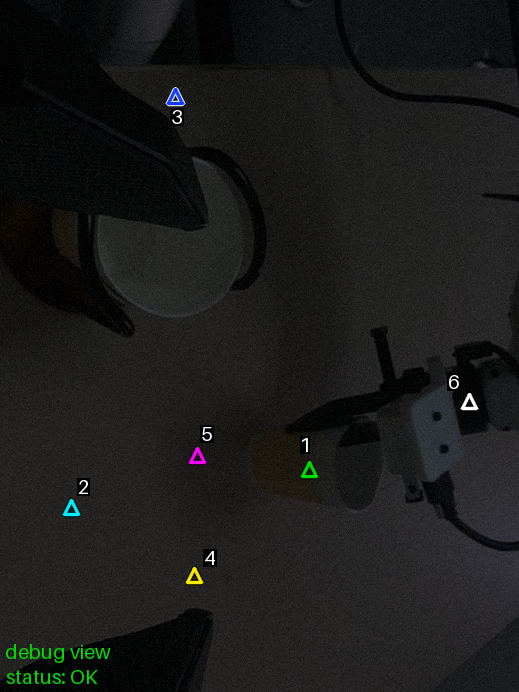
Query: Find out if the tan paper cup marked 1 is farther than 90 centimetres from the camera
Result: No
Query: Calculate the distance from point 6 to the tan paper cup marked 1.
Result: About 12.1 centimetres
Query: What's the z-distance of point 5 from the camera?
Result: About 43.0 centimetres
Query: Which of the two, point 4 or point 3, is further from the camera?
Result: Point 4
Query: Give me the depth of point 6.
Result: About 35.6 centimetres
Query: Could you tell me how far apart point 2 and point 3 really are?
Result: About 28.3 centimetres
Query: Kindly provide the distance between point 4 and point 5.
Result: About 11.4 centimetres
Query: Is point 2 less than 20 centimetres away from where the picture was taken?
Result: No
